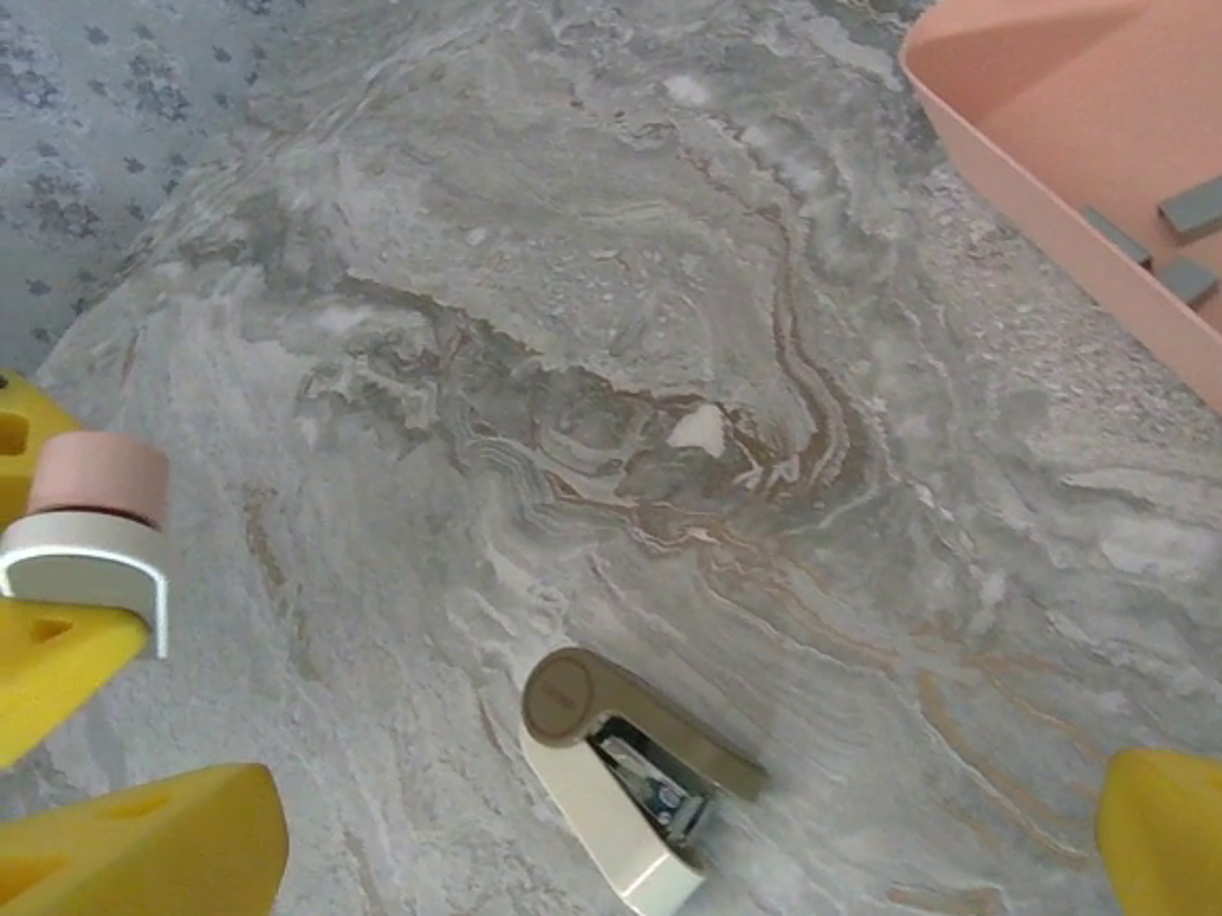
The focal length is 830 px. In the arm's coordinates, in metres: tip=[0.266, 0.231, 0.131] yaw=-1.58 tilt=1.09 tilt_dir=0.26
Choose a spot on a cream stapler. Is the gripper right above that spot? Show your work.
Cream stapler: at (634, 770)
Where the gripper would land: (929, 904)
Offset right in the picture ≈ -0.061 m
Offset up in the picture ≈ 0.031 m
Picture right, in the arm's axes = (cos(yaw), sin(yaw)) = (cos(-1.58), sin(-1.58)) = (-0.009, -1.000)
Picture up, in the arm's axes = (-sin(yaw), cos(yaw)) = (1.000, -0.009)
Move = offset right * picture right + offset up * picture up = -0.061 * (-0.009, -1.000) + 0.031 * (1.000, -0.009) = (0.032, 0.061) m
New position = tip + move = (0.266, 0.231) + (0.032, 0.061) = (0.298, 0.292) m
Distance to move = sqrt(0.032^2 + 0.061^2) = 0.069 m
Lined up (within 0.02 m)? 0.069 >= 0.02, so no
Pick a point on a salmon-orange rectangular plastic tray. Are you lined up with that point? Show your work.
Salmon-orange rectangular plastic tray: at (1108, 90)
Where the gripper would land: (929, 904)
Offset right in the picture ≈ 0.097 m
Offset up in the picture ≈ 0.220 m
Picture right, in the arm's axes = (cos(yaw), sin(yaw)) = (cos(-1.58), sin(-1.58)) = (-0.009, -1.000)
Picture up, in the arm's axes = (-sin(yaw), cos(yaw)) = (1.000, -0.009)
Move = offset right * picture right + offset up * picture up = 0.097 * (-0.009, -1.000) + 0.220 * (1.000, -0.009) = (0.219, -0.099) m
New position = tip + move = (0.266, 0.231) + (0.219, -0.099) = (0.485, 0.132) m
Distance to move = sqrt(0.219^2 + (-0.099)^2) = 0.240 m
Lined up (within 0.02 m)? 0.240 >= 0.02, so no
